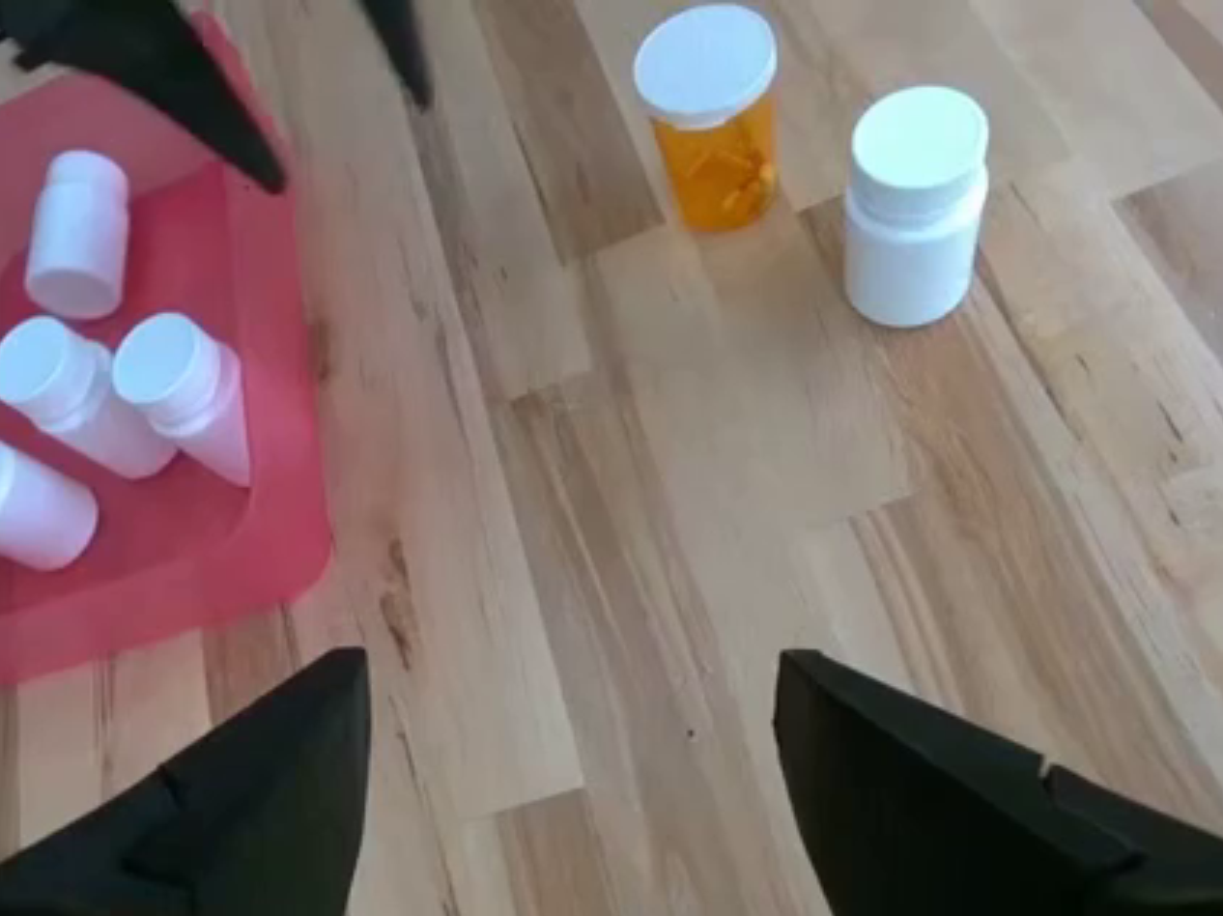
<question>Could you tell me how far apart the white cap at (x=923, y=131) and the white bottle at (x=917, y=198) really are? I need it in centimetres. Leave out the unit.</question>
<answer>1.9</answer>
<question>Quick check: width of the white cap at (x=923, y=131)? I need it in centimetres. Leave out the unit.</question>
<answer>3.4</answer>
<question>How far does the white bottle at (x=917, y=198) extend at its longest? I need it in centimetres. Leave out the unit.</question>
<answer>7.5</answer>
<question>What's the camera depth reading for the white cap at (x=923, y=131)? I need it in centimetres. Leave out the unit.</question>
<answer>26.1</answer>
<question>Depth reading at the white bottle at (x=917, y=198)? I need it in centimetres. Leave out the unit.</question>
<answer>26.0</answer>
